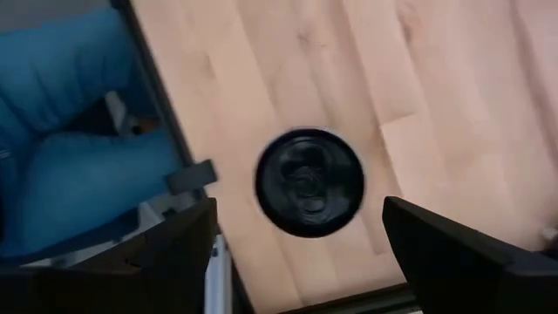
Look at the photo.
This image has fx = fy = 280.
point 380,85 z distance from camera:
26.7 cm
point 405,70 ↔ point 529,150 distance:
13.4 cm
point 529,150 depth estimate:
25.4 cm
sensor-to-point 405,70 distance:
26.1 cm
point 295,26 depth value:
27.1 cm
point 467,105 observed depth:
25.7 cm
